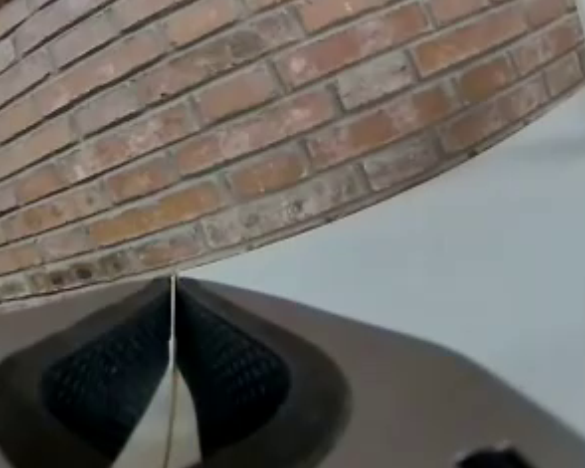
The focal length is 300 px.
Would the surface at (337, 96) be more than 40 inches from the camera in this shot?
no
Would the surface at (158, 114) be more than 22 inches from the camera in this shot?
no
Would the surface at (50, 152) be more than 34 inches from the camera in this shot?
no
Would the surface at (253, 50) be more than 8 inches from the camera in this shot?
yes
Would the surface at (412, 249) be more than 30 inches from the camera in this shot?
no
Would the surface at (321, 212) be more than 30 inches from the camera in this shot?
no
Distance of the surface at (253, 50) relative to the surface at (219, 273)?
12.4 inches
